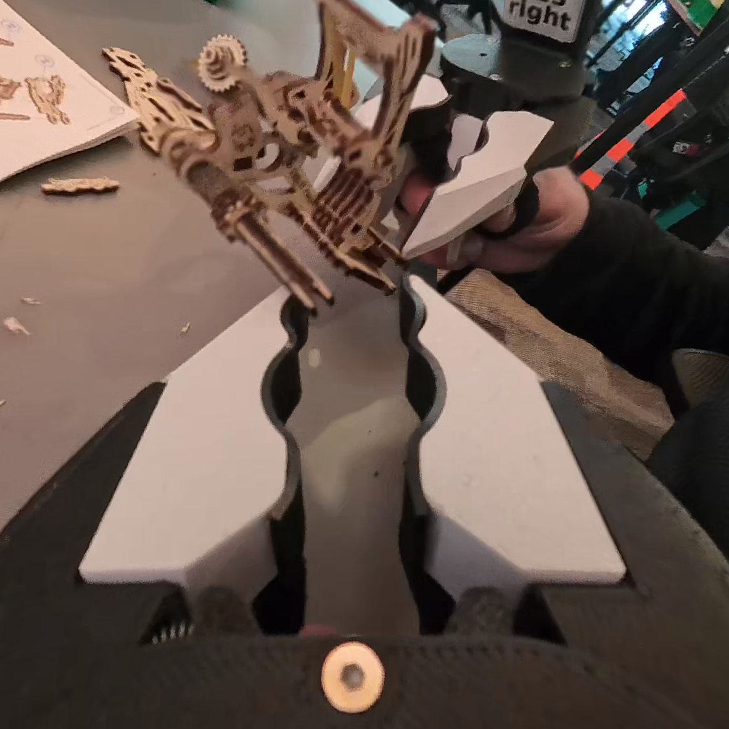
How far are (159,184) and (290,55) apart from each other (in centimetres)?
20.2

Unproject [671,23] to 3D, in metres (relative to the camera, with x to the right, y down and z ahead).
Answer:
(2.082, -2.337, 3.274)

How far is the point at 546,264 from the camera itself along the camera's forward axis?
313 mm

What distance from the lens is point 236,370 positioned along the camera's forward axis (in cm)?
9.6

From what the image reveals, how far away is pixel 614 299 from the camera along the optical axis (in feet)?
1.06

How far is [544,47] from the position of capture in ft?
0.81

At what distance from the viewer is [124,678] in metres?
0.05

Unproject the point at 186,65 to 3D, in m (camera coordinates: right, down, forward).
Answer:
(-0.114, -0.191, 0.301)

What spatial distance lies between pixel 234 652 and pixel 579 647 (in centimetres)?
3.7

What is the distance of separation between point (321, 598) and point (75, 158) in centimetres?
22.5

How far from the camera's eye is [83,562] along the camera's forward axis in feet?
0.21

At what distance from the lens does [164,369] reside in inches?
8.04

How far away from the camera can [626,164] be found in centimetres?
234.4

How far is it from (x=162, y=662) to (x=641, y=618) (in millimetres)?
53

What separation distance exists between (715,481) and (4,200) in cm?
31.5

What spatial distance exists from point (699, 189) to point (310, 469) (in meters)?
2.75

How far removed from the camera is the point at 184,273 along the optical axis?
0.757ft

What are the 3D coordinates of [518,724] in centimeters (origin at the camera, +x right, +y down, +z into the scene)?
(1.4, 3.3, 4.9)
